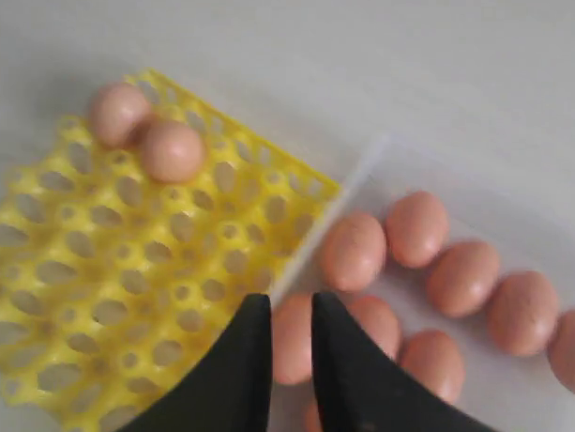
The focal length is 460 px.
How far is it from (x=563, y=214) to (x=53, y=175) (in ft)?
1.259

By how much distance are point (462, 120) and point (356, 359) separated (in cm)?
35.6

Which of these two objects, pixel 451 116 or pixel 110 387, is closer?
pixel 110 387

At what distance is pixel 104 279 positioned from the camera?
302mm

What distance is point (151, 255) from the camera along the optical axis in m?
0.312

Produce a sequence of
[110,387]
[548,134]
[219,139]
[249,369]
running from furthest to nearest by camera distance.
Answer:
[548,134], [219,139], [110,387], [249,369]

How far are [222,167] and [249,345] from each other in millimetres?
247

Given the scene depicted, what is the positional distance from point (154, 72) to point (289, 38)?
127 mm

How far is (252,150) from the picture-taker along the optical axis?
34.0 centimetres

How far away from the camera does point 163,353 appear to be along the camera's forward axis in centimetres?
29.8

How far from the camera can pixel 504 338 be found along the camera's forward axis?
11.85 inches

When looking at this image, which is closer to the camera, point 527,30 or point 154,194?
point 154,194

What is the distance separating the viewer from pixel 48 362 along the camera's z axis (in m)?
0.286

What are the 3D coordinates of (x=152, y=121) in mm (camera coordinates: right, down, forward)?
(-93, -65, 317)

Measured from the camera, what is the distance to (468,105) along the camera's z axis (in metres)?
0.400

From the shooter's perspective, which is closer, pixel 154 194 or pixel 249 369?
pixel 249 369

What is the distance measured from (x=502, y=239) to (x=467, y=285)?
3.26 inches

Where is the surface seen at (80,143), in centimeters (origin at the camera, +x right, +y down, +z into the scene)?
(-14.6, -5.1, 32.5)

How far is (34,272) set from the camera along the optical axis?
30.2cm

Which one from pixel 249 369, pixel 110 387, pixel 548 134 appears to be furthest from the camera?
pixel 548 134

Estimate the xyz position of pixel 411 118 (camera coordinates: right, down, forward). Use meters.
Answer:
(0.106, -0.083, 0.394)

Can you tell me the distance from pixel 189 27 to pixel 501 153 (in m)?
0.296

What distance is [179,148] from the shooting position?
299 millimetres
